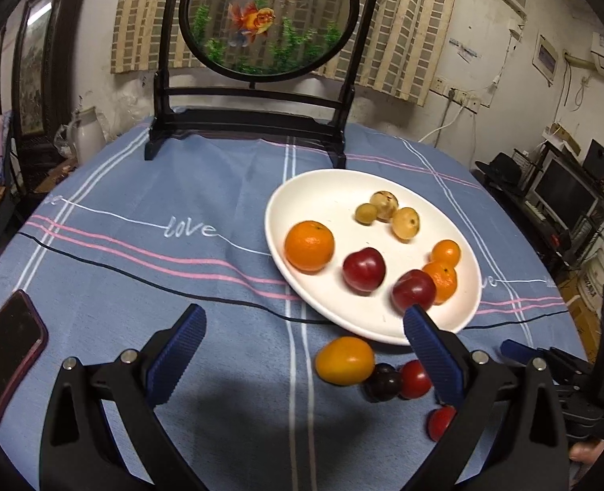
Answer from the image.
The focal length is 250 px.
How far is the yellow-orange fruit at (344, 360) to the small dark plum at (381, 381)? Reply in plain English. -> The distance of the yellow-orange fruit at (344, 360) from the small dark plum at (381, 381) is about 0.033m.
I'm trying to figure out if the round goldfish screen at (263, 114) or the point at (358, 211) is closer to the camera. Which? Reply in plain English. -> In the comparison between the round goldfish screen at (263, 114) and the point at (358, 211), the closer to the camera is the point at (358, 211).
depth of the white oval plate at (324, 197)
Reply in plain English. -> The camera is separated from the white oval plate at (324, 197) by 0.307m.
